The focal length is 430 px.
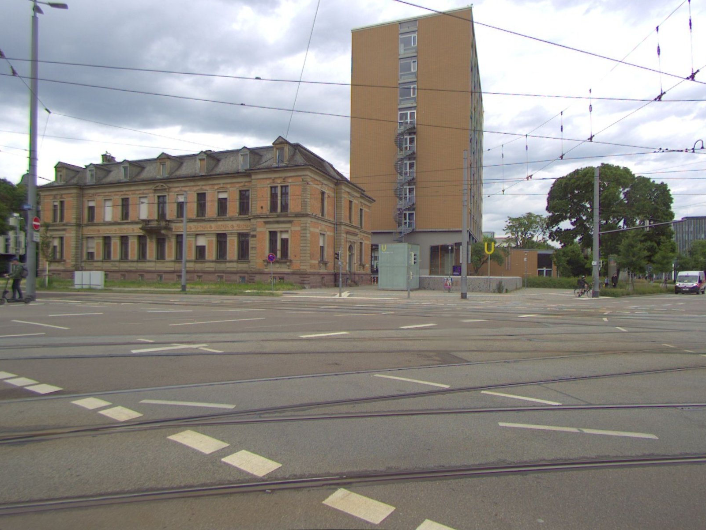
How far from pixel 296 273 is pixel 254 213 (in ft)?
23.3

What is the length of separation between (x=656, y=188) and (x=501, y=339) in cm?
7514

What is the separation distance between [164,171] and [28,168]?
26683 millimetres

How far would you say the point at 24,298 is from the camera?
1781 cm

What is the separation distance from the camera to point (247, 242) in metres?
42.4

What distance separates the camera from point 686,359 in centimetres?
780

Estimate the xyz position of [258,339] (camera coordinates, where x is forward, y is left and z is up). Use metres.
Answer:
(9.16, 2.02, -1.52)

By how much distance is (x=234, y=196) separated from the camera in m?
43.0

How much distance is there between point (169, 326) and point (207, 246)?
34.8m

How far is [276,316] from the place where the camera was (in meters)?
13.1

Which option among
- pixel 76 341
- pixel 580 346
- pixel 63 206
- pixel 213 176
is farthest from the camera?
pixel 63 206

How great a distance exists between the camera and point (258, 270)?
41.1m

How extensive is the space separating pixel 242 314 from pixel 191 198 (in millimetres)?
35255

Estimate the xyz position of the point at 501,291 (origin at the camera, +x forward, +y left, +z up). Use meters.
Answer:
(35.24, -11.91, -2.03)

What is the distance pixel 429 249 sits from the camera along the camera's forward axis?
6807 centimetres

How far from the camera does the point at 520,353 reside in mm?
8145

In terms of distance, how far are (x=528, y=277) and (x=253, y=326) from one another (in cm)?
5235

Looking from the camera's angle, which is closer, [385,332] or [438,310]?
[385,332]

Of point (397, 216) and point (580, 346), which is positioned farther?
point (397, 216)

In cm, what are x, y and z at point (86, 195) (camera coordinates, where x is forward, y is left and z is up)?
(4995, 3118, 773)

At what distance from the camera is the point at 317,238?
4219 centimetres

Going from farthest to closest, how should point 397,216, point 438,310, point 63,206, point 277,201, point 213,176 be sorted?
point 397,216, point 63,206, point 213,176, point 277,201, point 438,310

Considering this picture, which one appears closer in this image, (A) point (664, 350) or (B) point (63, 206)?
(A) point (664, 350)
